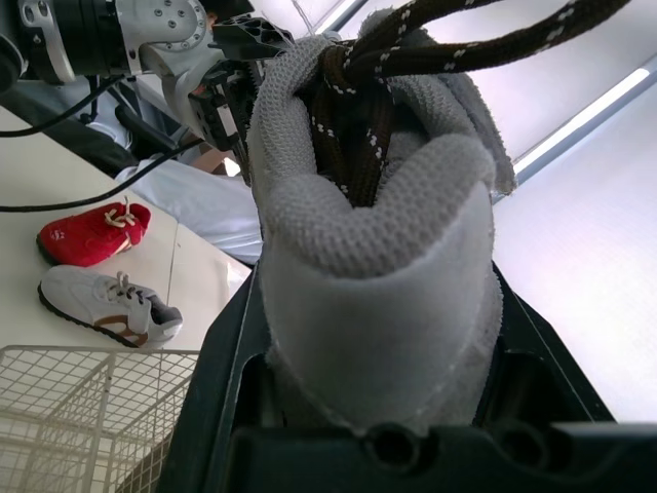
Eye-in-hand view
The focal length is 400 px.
hey which is further back, the small grey shoe near column 370, row 185 or the spot at column 573, row 159
Format: JSON

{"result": "spot at column 573, row 159"}

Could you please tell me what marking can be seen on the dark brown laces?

Small white flecks

Is the spot at column 53, row 68 located more distant from the camera compared to the spot at column 43, row 272? Format: JSON

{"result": false}

Which has the lower depth value, the spot at column 224, row 341 or the spot at column 587, row 183? Format: JSON

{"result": "spot at column 224, row 341"}

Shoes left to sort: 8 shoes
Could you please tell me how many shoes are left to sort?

8 shoes

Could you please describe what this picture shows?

A grey shoe with dark laces is held up close to the camera by a black gripper, with a red shoe and a white shoe on a pale surface beside a wire basket and part of a robot arm in the background.

